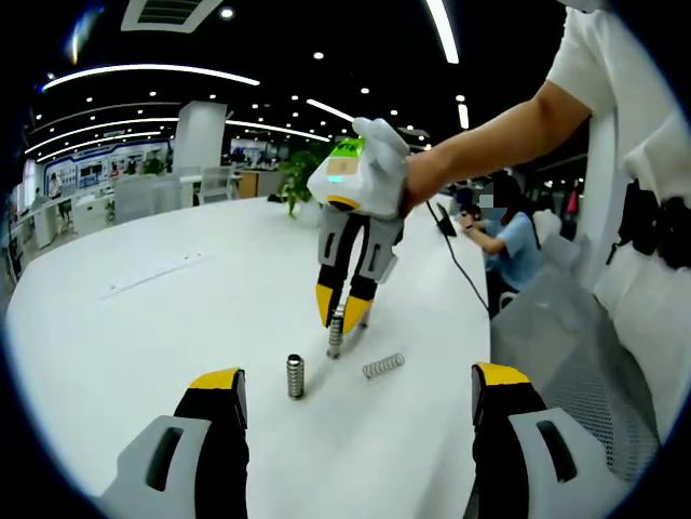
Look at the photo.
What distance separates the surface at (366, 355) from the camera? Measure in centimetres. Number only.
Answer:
27.6
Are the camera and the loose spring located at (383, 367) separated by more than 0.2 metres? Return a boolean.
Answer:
True
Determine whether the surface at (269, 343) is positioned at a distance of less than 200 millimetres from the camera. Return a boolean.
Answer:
False
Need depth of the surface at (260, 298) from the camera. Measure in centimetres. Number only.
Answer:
34.9
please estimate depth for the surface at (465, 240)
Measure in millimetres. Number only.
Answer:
974
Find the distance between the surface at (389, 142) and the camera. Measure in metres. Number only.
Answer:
0.150
